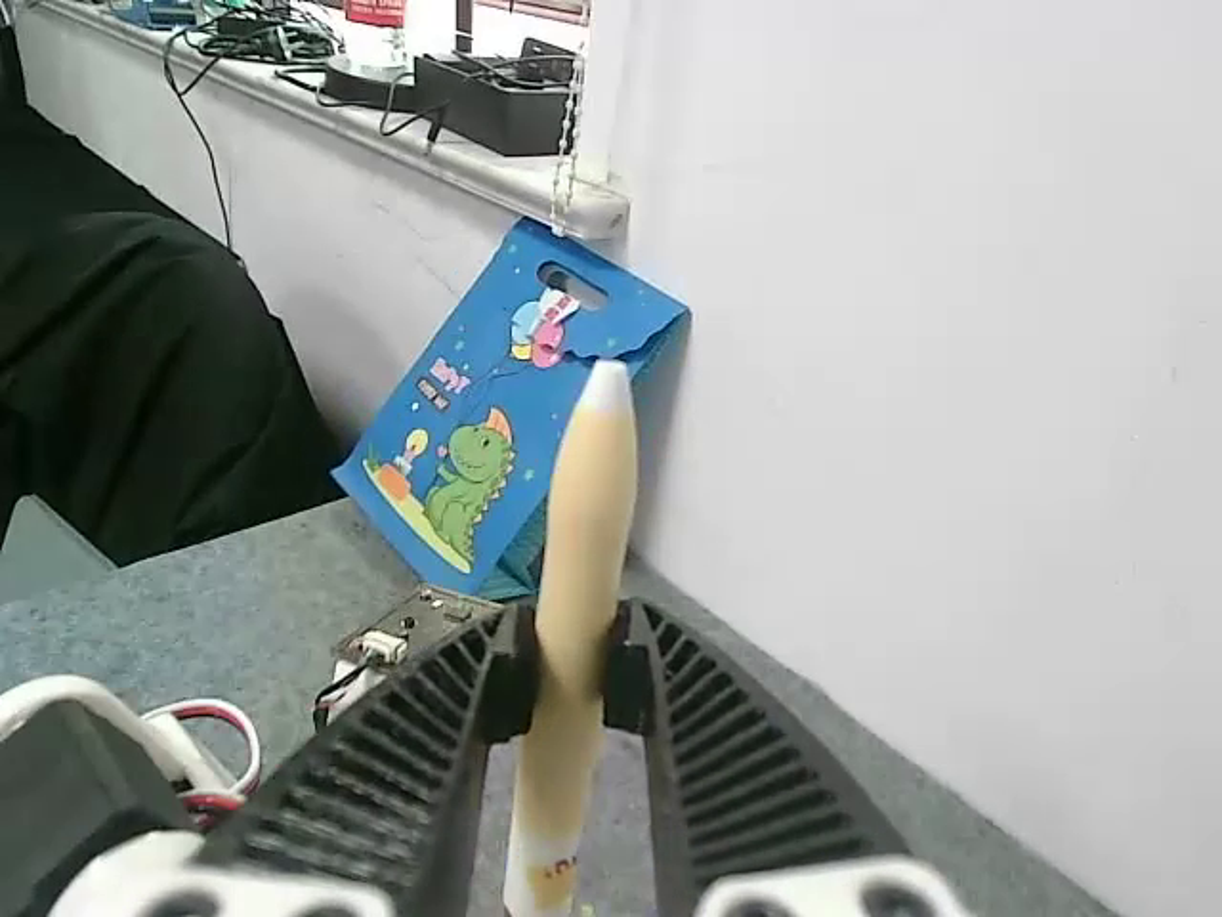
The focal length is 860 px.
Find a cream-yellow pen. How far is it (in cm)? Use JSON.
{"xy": [575, 518], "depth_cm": 11.6}
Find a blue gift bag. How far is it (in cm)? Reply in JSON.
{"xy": [506, 409], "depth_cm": 63.6}
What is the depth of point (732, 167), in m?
0.54
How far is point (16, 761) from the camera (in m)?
0.13
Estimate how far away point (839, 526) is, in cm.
54.1
